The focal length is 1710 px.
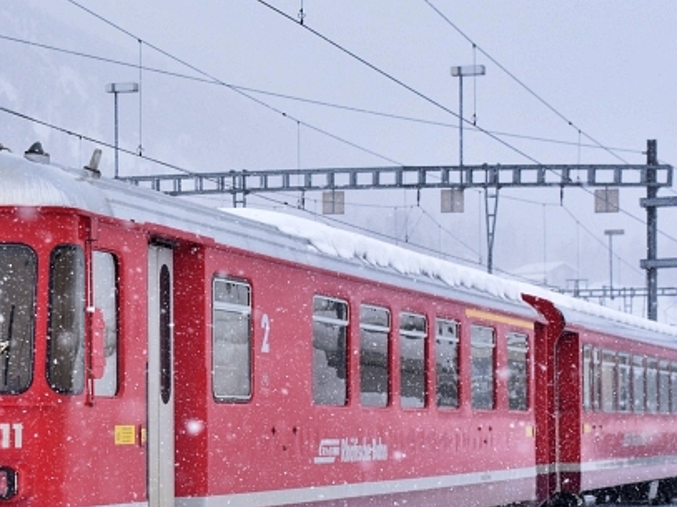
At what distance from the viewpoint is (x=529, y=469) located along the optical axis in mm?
20884

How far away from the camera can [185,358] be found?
11.9 m

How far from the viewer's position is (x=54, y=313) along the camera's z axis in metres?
10.1

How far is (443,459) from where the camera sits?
1735 cm

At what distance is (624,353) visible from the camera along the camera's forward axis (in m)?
26.4

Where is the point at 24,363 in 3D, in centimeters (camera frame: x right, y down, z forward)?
(-186, 65, 1002)

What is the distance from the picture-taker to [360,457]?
14.9 m

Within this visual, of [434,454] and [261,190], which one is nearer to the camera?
[434,454]

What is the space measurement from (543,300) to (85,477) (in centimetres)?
1312

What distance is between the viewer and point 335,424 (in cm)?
1441

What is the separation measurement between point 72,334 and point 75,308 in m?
0.16

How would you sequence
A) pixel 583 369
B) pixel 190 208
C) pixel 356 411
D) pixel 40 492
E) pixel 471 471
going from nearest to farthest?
pixel 40 492, pixel 190 208, pixel 356 411, pixel 471 471, pixel 583 369

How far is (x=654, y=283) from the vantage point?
4195 cm

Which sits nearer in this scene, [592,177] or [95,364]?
[95,364]

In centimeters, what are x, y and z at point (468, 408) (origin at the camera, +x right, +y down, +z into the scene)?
(138, 164, 1824)

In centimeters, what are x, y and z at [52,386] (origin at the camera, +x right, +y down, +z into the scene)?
(-169, 78, 998)

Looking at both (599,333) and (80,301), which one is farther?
(599,333)

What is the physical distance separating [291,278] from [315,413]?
3.89ft

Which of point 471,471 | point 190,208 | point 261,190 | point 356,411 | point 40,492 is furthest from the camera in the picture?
point 261,190

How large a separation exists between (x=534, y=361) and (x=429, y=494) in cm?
486

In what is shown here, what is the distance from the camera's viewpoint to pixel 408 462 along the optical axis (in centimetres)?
1629

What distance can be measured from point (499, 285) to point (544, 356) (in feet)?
5.96

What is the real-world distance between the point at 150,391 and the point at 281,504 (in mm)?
2337
